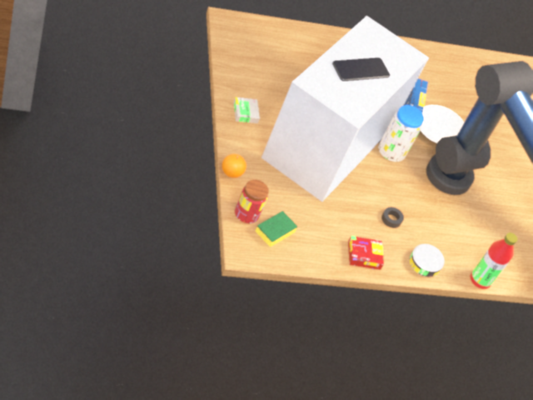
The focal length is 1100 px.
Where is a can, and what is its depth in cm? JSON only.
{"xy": [426, 260], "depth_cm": 279.6}
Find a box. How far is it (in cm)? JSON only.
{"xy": [246, 110], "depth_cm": 297.5}
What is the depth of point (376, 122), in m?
3.10
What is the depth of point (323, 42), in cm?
326.6
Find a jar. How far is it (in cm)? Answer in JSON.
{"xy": [251, 202], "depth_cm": 269.0}
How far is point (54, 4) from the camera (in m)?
4.42
